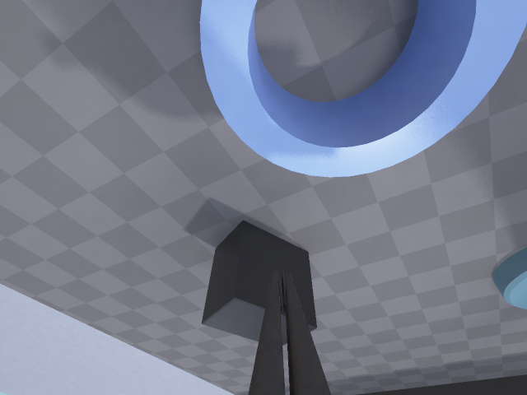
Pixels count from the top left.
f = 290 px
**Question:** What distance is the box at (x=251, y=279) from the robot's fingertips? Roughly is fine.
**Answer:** about 0.07 metres

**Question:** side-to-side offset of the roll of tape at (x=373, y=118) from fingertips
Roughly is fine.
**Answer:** right 0.04 metres

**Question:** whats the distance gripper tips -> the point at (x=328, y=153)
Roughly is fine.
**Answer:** about 0.06 metres

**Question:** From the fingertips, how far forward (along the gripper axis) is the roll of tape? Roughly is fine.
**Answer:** about 0.06 metres

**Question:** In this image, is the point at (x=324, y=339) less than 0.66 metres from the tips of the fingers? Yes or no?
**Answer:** yes

